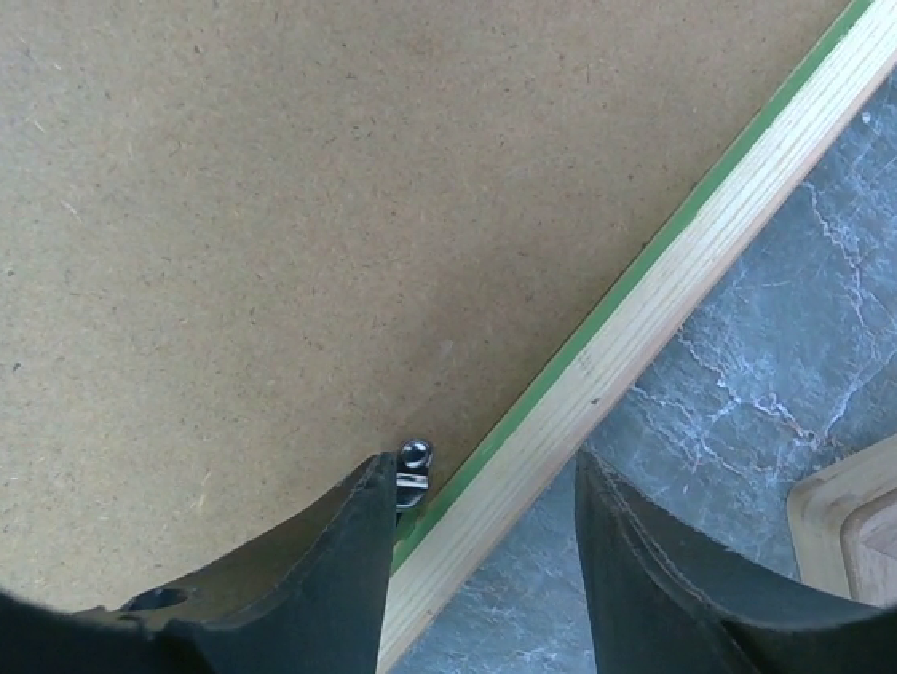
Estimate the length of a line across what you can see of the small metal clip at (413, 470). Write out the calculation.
Actual size ~ 1.6 cm
Endpoints: (411, 506), (416, 439)
Size in pixels = sqrt((416 - 411)**2 + (506 - 439)**2) = 67 px
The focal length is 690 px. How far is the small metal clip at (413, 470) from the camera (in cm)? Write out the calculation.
Distance = focal length * actual size / size in pixels = 690 * 1.6 / 67 = 16.5 cm
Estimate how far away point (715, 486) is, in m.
0.19
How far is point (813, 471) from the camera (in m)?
0.20
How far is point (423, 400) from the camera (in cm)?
15.6
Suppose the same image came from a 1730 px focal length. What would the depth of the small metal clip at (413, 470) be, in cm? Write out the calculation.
Distance = focal length * actual size / size in pixels = 1730 * 1.6 / 67 = 41.3 cm
